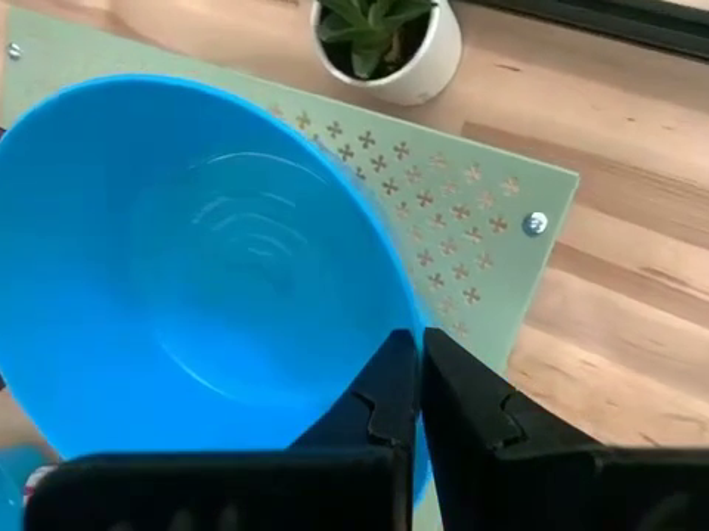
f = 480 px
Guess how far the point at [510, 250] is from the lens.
Around 7.6 in
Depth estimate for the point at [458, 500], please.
Around 2.8 in
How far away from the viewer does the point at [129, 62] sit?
Around 9.9 in
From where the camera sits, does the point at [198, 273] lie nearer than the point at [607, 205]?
Yep
